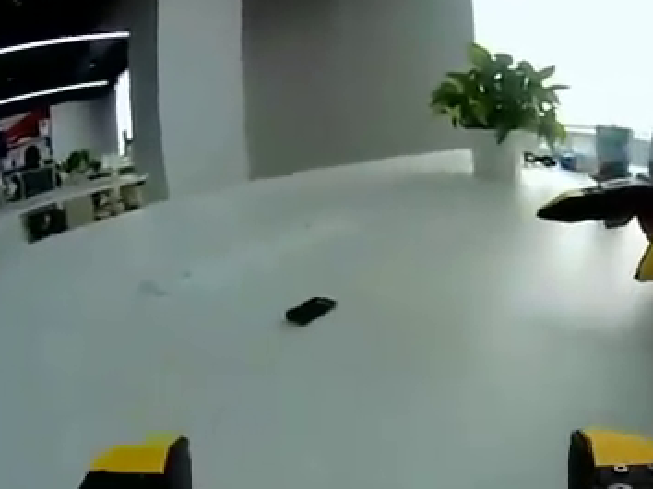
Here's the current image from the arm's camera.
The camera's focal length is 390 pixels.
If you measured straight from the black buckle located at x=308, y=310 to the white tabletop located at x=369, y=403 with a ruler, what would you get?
118 mm.
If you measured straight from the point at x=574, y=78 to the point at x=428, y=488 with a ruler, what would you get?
2371 mm.
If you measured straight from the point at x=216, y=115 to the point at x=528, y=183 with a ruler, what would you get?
1997 mm.
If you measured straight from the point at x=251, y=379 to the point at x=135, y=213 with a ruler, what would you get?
761 mm.
